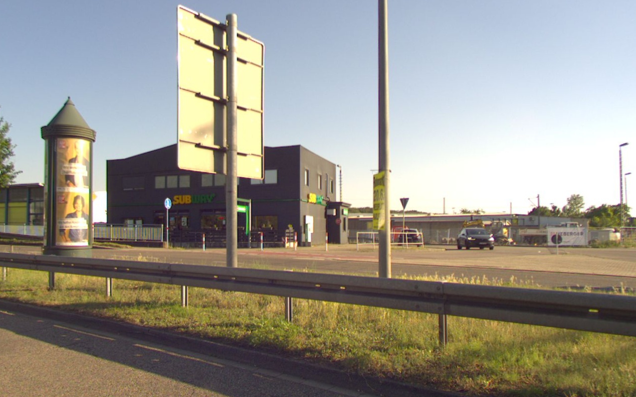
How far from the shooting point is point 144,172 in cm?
4075

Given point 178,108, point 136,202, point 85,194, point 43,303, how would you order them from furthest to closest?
1. point 136,202
2. point 85,194
3. point 178,108
4. point 43,303

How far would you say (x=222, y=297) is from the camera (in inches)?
336

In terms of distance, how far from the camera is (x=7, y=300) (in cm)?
852

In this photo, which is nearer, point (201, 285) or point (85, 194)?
point (201, 285)

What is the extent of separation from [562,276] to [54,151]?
15.8m

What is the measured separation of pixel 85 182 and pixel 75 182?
36 centimetres

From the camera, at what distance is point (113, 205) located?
41.7 meters

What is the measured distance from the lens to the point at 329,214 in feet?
142

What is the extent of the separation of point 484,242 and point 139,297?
34.2 m

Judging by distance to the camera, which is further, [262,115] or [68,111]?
[68,111]

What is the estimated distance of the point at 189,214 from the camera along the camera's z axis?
3930 cm

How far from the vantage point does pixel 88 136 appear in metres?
15.8

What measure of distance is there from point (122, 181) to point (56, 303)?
35817 mm

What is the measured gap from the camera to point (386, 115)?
8.23 m

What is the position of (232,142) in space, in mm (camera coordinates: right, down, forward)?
(-1728, -1090, 9895)

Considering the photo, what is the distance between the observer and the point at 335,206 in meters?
43.7

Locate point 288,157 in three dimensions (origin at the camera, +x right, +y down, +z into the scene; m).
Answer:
(-2.25, -2.99, 37.05)

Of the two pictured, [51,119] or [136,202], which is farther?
[136,202]

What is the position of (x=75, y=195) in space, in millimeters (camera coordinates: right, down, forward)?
(-7824, -109, 15371)

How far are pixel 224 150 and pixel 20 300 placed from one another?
4.67 m

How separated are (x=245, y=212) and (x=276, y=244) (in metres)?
3.01

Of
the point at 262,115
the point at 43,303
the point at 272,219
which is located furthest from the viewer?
the point at 272,219
